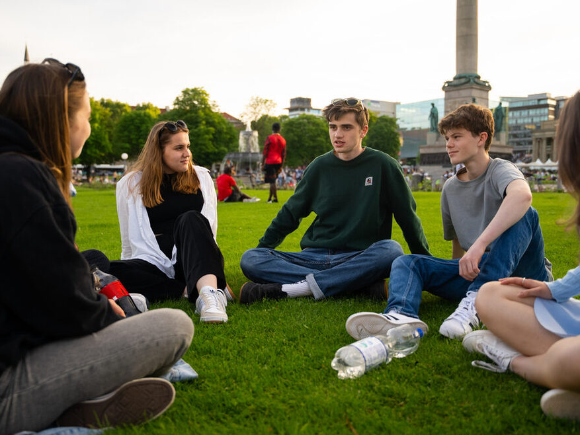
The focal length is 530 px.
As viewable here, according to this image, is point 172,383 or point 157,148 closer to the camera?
point 172,383

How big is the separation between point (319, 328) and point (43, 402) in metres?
2.10

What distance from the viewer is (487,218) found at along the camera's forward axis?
4172mm

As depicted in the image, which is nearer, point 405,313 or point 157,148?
point 405,313

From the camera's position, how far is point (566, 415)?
2333 millimetres

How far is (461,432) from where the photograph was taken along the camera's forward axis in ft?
7.50

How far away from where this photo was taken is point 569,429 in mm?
2270

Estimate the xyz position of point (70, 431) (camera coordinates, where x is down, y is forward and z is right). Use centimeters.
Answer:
(89, 223, -92)

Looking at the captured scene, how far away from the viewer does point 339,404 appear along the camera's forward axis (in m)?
2.59

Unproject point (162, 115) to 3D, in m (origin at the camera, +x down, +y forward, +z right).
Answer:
(-13.88, 72.44, -17.34)

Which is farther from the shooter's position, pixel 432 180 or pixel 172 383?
pixel 432 180

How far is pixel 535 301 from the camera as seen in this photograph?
274cm

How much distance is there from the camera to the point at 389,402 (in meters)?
2.62

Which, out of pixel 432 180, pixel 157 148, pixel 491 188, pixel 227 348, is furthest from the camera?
pixel 432 180

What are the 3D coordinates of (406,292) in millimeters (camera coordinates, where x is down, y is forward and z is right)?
(526, 3724, 816)

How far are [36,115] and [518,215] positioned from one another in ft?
10.1

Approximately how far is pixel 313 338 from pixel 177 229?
1.65 meters

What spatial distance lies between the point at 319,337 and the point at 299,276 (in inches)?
48.4

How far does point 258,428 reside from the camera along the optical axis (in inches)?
93.5

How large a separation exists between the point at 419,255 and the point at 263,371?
5.32 feet

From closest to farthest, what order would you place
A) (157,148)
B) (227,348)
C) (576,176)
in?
(576,176) < (227,348) < (157,148)

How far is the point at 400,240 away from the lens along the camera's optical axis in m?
9.18

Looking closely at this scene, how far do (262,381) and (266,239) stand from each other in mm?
2422
